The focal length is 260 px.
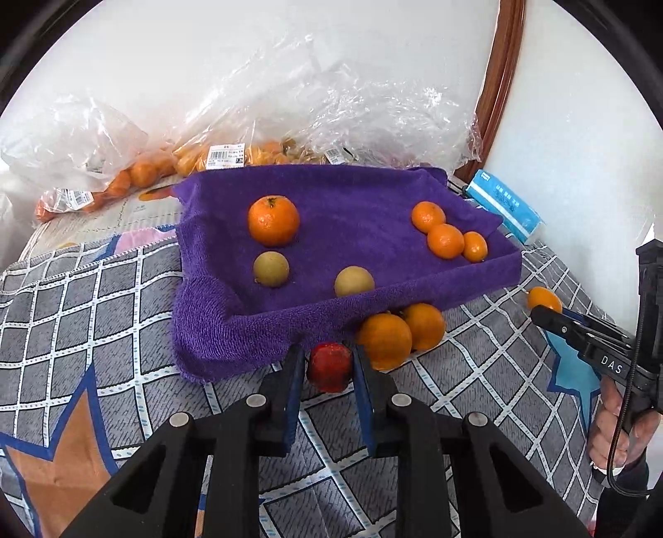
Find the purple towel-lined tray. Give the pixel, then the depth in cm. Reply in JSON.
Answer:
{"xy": [265, 327], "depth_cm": 11.4}

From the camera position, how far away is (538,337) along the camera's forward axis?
0.193 m

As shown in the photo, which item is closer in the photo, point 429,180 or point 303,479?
point 303,479

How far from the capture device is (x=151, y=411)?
98 mm

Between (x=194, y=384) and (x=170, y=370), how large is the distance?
0.016m

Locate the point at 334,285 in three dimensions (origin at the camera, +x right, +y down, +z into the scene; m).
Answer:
(0.005, -0.002, 0.171)

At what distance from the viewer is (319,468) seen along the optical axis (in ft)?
0.326

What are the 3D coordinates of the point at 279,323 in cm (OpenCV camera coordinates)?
(-2.3, 1.6, 11.7)

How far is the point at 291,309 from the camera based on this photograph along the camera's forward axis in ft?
0.400

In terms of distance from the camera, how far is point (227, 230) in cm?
19.7

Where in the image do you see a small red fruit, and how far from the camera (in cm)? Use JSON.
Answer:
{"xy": [330, 366], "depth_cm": 10.6}

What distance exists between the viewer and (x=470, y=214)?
0.292 m

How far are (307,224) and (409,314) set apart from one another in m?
0.134

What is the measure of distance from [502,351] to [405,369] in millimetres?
100

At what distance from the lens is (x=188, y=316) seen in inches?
4.30

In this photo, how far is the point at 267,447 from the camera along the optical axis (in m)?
0.062

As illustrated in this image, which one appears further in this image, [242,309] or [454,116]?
[454,116]

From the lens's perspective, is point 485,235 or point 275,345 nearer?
point 275,345

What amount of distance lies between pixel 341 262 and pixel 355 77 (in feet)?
1.264
